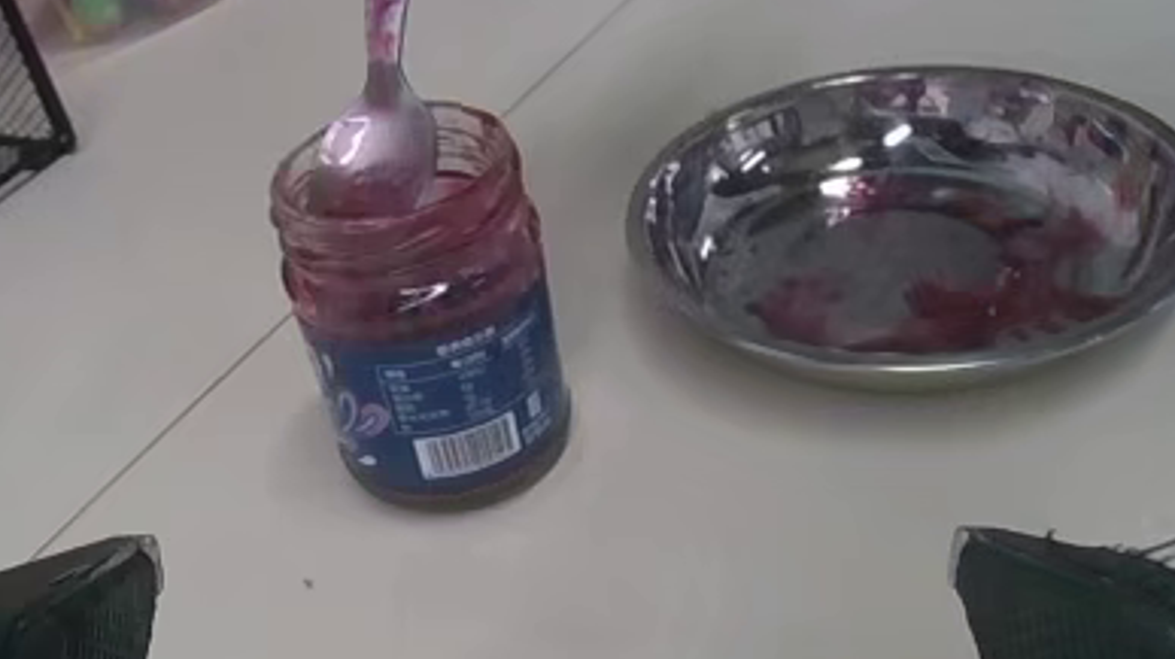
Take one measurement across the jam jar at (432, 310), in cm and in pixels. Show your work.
Real size: about 5.3 cm
Edges: (312, 345), (545, 279)
Apparent size = sqrt((545 - 312)^2 + (345 - 279)^2) = 242 px
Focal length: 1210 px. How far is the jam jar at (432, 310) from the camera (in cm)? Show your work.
Depth = focal length * real size / apparent size = 1210 * 5.3 / 242 = 26.5 cm
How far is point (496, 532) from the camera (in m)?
0.28
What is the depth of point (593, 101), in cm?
43.4
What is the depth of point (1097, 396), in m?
0.28
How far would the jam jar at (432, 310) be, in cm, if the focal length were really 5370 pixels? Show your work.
Depth = focal length * real size / apparent size = 5370 * 5.3 / 242 = 117.6 cm
